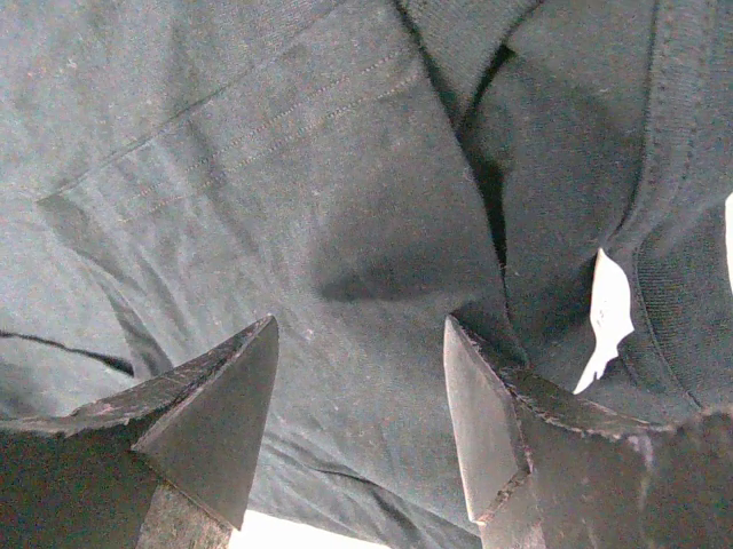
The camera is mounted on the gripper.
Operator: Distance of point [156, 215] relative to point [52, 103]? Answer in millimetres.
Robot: About 57 millimetres.
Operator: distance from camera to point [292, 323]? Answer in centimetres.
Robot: I'd estimate 16.8 centimetres.
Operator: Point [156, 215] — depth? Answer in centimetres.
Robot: Estimated at 17.3 centimetres.
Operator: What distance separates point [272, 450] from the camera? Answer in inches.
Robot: Its depth is about 9.1 inches.
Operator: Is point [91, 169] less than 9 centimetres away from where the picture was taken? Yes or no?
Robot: no
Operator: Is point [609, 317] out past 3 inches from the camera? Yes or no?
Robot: yes
